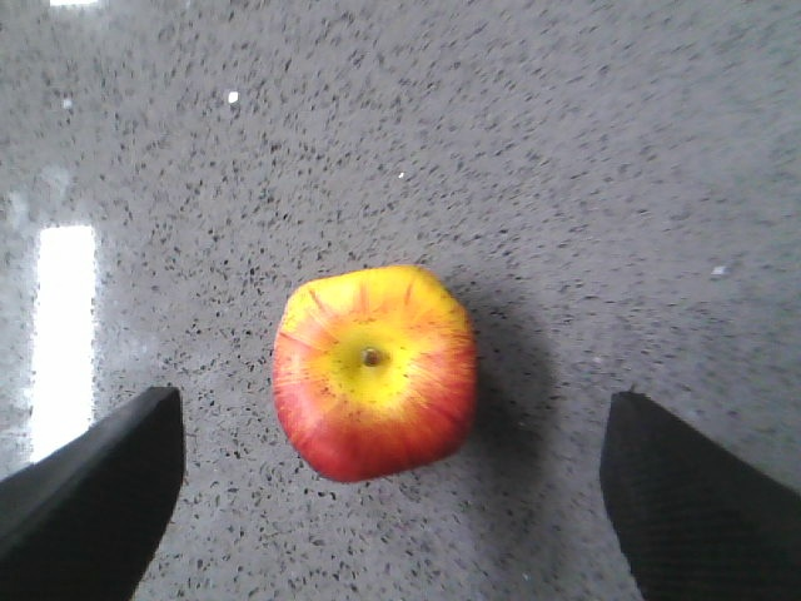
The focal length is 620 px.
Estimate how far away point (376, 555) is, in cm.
22.8
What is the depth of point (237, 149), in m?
0.261
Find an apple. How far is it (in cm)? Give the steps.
Pixel: (373, 353)
Endpoints: (272, 393), (475, 351)
Apparent span = √((475 - 272)² + (393 - 351)²) = 207 px
Physical span ≈ 6.0 cm
Distance from the camera = focal length × physical span / apparent span = 620 × 6.0 / 207 = 18.0 cm
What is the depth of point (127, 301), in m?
0.248
